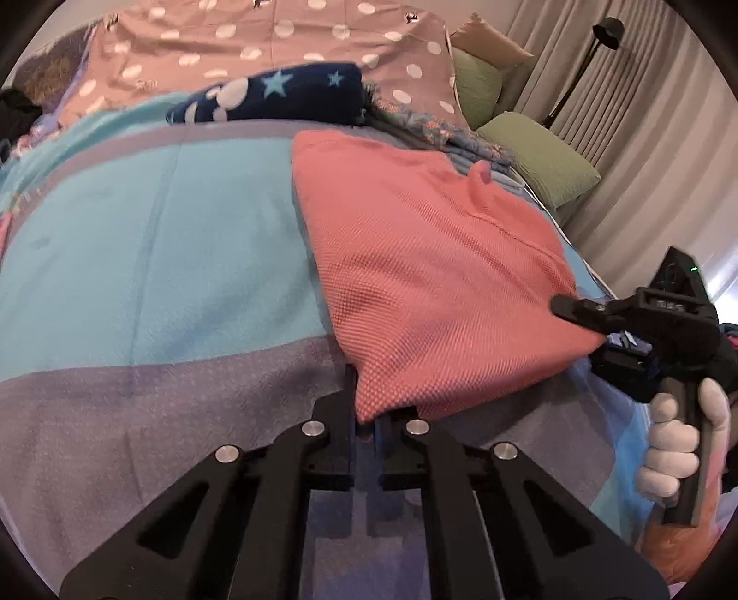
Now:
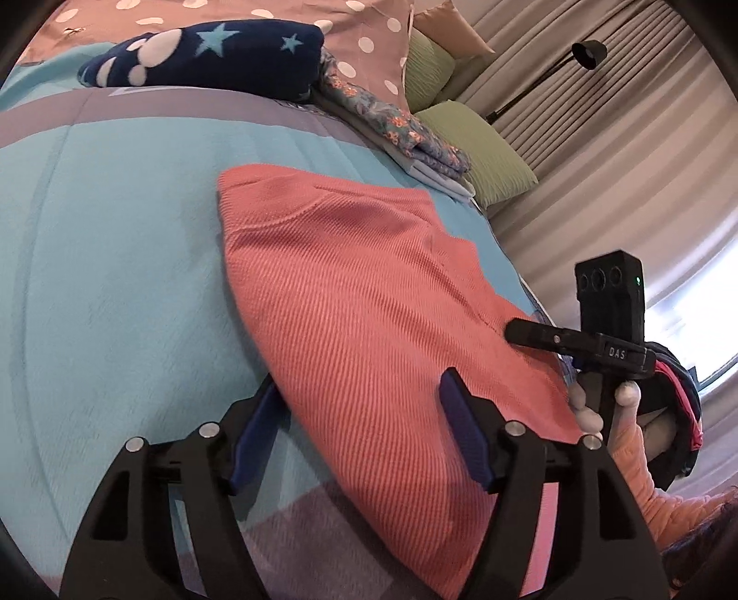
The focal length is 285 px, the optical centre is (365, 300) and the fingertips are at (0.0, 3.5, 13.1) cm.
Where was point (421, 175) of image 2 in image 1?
[458, 165]
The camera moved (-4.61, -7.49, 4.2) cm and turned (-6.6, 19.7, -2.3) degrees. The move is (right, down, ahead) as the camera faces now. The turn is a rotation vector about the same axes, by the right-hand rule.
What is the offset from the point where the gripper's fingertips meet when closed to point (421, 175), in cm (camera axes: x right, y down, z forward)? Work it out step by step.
Match in image 1: (458, 165)
Lens distortion: too large to triangulate
Depth by eye ≈ 31.2 cm
Right of the camera ≈ 6.6 cm
Down from the camera ≈ -15.0 cm
Offset = (right, down, depth) − fingertips = (6.6, -15.0, 31.2) − (0.0, 3.5, 13.1) = (6.6, -18.5, 18.1) cm
Between the fingers? no
